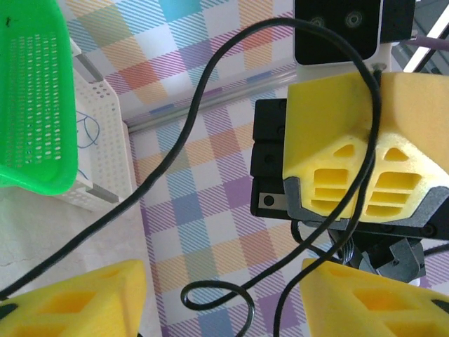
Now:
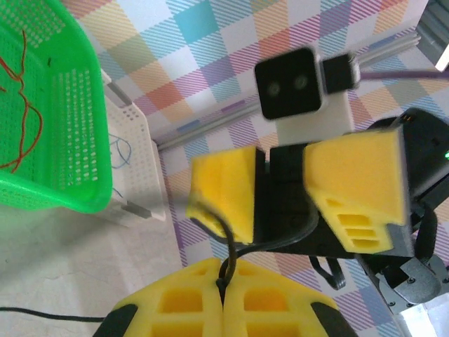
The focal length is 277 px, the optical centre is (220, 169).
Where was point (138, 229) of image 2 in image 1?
[103, 214]
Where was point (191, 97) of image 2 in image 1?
[167, 80]
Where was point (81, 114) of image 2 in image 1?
[44, 85]
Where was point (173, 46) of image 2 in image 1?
[152, 23]
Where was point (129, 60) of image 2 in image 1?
[102, 32]
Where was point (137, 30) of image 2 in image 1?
[113, 0]
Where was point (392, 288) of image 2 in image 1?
moved
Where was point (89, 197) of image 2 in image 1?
[50, 178]
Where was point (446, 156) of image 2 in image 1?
moved
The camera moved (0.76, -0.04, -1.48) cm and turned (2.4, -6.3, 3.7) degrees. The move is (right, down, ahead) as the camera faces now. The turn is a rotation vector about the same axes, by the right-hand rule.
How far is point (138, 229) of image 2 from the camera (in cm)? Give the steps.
Match in image 1: (103, 214)
Lens distortion: small
With the camera's turn undone = (103, 214) rotated by (-2.4, 6.3, -3.7) degrees = (140, 230)
Shift in x = 140 − 138 = 2 px, too small to triangulate
Depth by eye ≈ 62.7 cm
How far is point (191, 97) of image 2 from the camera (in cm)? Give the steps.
Match in image 1: (167, 80)
Lens distortion: small
With the camera's turn undone = (167, 80) rotated by (-2.4, 6.3, -3.7) degrees = (193, 96)
Shift in x = 193 − 191 = 2 px, too small to triangulate
Depth by eye ≈ 86.9 cm
